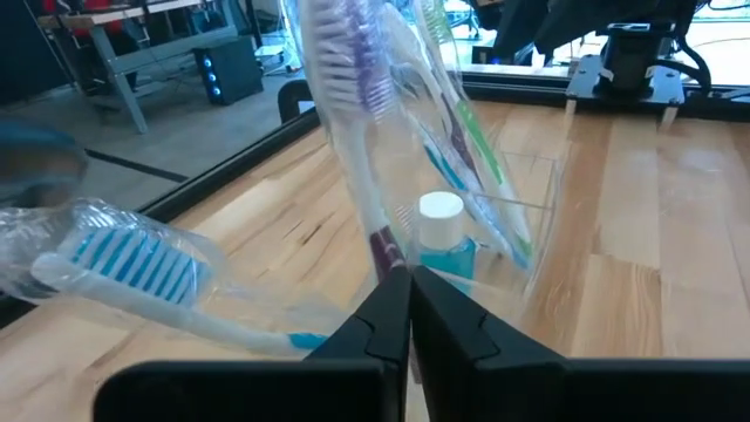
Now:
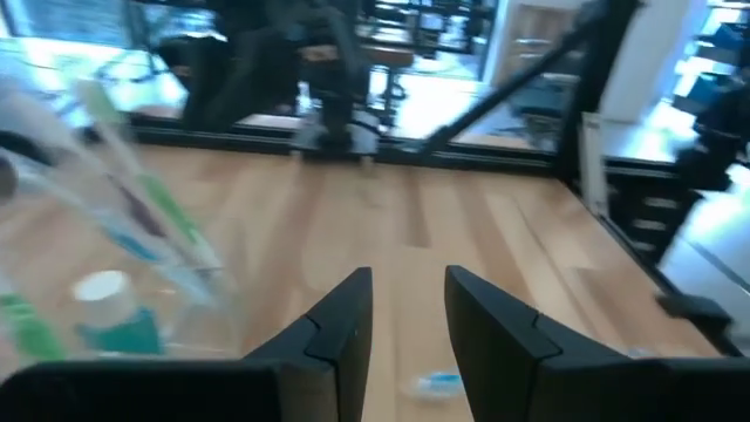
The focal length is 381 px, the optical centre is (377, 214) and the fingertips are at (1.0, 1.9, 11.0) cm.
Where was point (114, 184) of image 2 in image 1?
[446, 107]
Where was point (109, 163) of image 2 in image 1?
[442, 86]
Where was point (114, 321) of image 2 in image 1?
[446, 245]
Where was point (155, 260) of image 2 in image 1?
[465, 191]
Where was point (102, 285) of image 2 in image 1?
[441, 205]
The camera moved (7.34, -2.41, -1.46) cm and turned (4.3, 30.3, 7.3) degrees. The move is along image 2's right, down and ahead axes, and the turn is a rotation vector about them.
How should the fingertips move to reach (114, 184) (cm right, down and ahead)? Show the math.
In image 1: (446, 107)
Lens distortion: small
Without the rotation = (446, 107) rotated by (-4.3, -30.3, -7.3) degrees = (226, 138)
Disparity in x = 226 - 114 = 112 px
Pixels from centre = 226 - 377 = -151 px
Depth = (focal length * move right - pixels from centre * move ahead) / disparity = (381 * 7.34 - (-151) * (-1.46)) / 112 = (2796.54 - 220.46) / 112 = 2576.08 / 112 = 23.0 cm
Right of the camera ~ -16.1 cm
Down from the camera ~ -1.8 cm
Offset = (right, down, depth) - fingertips = (-16.1, -1.8, 23.0) - (1.0, 1.9, 11.0) = (-17.1, -3.7, 12.0) cm
If I closed now, would that point be between the fingertips? no
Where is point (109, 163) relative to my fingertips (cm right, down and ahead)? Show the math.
In image 1: (442, 86)
Lens distortion: small
Without the rotation = (442, 86) rotated by (-4.3, -30.3, -7.3) degrees = (219, 117)
Disparity in x = 219 - 109 = 110 px
Pixels from centre = 219 - 377 = -158 px
Depth = (focal length * move right - pixels from centre * move ahead) / disparity = (381 * 7.34 - (-158) * (-1.46)) / 110 = (2796.54 - 230.68) / 110 = 2565.86 / 110 = 23.3 cm
Right of the camera ~ -16.6 cm
Down from the camera ~ -3.2 cm
Offset = (right, down, depth) - fingertips = (-16.6, -3.2, 23.3) - (1.0, 1.9, 11.0) = (-17.6, -5.1, 12.3) cm
If I closed now, would that point be between the fingertips? no
